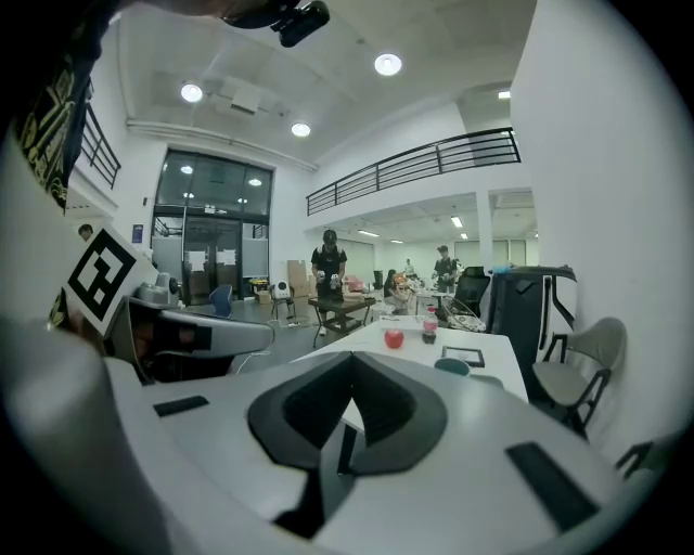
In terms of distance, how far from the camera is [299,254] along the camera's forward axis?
19.754ft

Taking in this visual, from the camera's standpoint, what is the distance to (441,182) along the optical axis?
2.645 meters

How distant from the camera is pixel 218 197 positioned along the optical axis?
13.461 feet

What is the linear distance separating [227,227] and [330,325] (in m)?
4.891

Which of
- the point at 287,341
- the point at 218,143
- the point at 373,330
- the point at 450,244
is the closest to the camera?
the point at 373,330

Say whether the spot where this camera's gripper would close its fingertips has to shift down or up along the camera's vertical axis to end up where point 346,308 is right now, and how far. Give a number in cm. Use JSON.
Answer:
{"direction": "down", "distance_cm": 29.8}

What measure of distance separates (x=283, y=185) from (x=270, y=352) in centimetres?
562.5

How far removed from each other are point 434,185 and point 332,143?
388.7 centimetres

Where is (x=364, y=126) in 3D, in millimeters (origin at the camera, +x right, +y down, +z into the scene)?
(421, -4332, 3814)

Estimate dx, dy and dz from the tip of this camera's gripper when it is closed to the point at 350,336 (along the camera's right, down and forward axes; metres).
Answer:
(0.009, 0.241, 0.648)

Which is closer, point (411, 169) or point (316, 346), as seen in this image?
point (316, 346)

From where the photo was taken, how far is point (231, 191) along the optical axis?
4.375 metres

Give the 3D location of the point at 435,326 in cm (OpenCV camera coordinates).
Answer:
(35.5, 21.7, 62.6)

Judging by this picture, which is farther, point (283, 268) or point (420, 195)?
point (283, 268)

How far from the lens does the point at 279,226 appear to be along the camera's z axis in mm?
5405

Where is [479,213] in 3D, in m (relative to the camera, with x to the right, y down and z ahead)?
(2.136, -1.024, 2.211)

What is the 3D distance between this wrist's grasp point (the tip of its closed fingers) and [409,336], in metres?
0.715

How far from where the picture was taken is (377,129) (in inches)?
147.07

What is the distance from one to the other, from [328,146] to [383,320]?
611.9 centimetres

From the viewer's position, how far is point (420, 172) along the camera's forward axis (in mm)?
3048

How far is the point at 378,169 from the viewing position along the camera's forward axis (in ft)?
12.337

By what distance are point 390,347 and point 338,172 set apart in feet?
18.258

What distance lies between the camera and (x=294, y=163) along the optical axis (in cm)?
539.5

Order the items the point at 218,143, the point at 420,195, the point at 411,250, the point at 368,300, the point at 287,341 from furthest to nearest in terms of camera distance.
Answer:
the point at 411,250 > the point at 218,143 > the point at 420,195 > the point at 287,341 > the point at 368,300

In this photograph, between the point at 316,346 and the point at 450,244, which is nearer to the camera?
the point at 316,346

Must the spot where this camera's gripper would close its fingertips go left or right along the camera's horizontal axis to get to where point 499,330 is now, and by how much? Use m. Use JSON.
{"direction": "right", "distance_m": 1.242}

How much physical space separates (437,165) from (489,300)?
8.997 feet
